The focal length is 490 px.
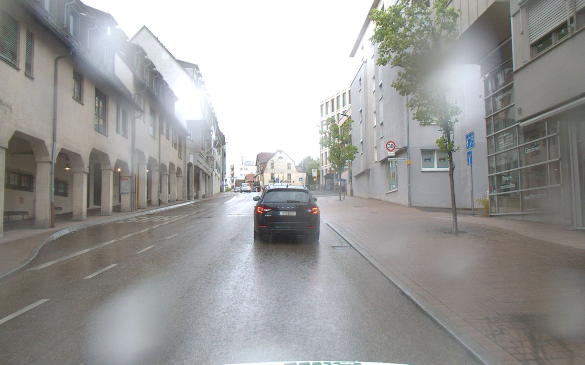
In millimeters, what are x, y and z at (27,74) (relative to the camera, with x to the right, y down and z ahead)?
(-8966, -3342, 16342)

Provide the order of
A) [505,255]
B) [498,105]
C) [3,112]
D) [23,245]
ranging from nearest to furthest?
[505,255]
[23,245]
[3,112]
[498,105]

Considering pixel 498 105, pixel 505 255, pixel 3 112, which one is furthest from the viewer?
pixel 498 105

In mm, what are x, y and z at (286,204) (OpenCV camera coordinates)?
(-273, 586, 12175)

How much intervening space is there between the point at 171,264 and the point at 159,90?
32193 millimetres

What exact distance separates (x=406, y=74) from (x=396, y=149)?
15744mm

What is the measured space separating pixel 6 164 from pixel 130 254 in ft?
21.2

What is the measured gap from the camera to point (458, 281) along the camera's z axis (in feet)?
24.6

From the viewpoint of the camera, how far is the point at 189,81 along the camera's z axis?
4763 cm

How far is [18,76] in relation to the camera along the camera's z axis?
15619 millimetres

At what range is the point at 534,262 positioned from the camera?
880 cm

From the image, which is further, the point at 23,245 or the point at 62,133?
the point at 62,133

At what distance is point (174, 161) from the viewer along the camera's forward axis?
4181 cm

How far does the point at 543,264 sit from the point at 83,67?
19.5 metres

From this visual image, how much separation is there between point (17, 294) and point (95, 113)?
16.8 meters

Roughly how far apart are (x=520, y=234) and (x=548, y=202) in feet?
13.5

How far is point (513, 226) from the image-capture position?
14413mm

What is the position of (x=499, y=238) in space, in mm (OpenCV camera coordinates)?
(4890, 1368, 11890)

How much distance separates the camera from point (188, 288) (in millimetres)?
7224

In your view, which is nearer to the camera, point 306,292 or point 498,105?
point 306,292

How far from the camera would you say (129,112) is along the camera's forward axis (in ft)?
93.0

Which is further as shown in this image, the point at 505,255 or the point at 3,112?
the point at 3,112

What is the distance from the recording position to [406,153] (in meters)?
29.0
